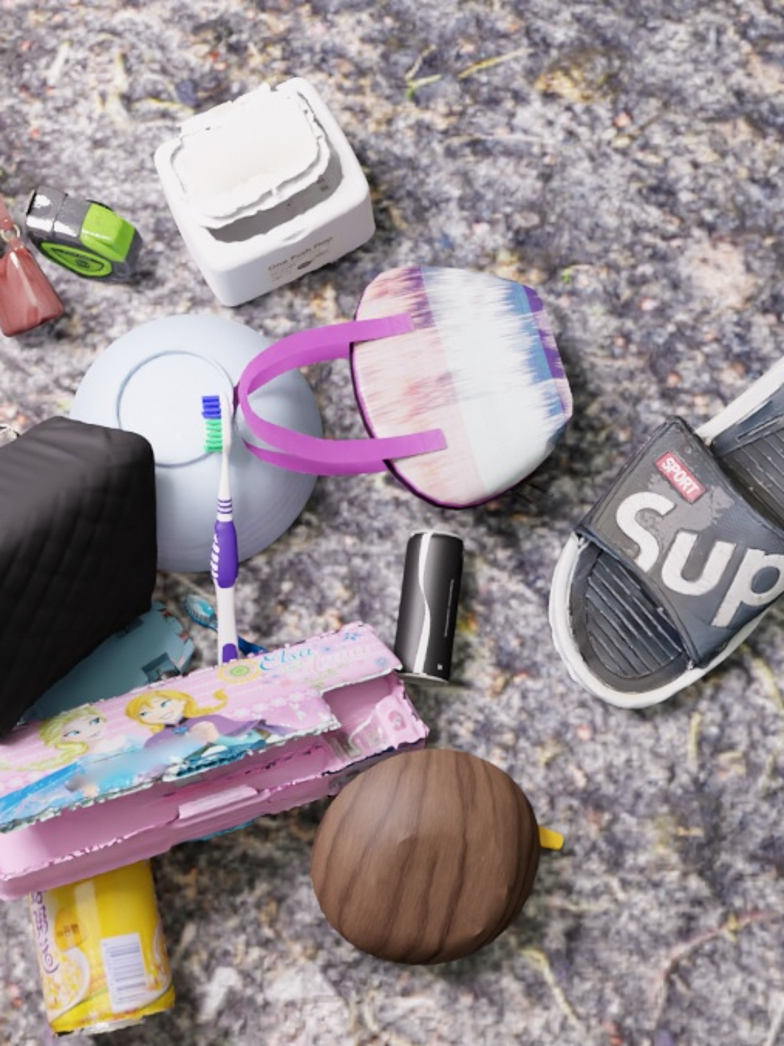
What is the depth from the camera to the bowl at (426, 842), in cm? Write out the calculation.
Edge pixels: (311, 855), (540, 855)
Physical size parallel to the image plane ≈ 11.4 cm
Size in the image = 540 − 311 = 229 px
Focal length ≈ 1420 px
Distance from the camera = focal length × physical size ÷ size in the image = 1420 × 11.4 ÷ 229 = 70.7 cm
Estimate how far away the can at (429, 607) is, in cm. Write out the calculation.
Edge pixels: (439, 531), (420, 681)
Physical size parallel to the image plane ≈ 8.1 cm
Size in the image = √((439 − 420)² + (681 − 531)²) = 151 px
Distance from the camera = focal length × physical size ÷ size in the image = 1420 × 8.1 ÷ 151 = 76.2 cm
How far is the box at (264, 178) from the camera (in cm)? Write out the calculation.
Edge pixels: (178, 228), (353, 148)
Physical size parallel to the image plane ≈ 10.9 cm
Size in the image = √((353 − 178)² + (228 − 148)²) = 192 px
Distance from the camera = focal length × physical size ÷ size in the image = 1420 × 10.9 ÷ 192 = 80.6 cm
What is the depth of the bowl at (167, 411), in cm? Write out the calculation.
Edge pixels: (142, 323), (272, 544)
Physical size parallel to the image plane ≈ 14.3 cm
Size in the image = √((272 − 142)² + (544 − 323)²) = 256 px
Distance from the camera = focal length × physical size ÷ size in the image = 1420 × 14.3 ÷ 256 = 79.3 cm
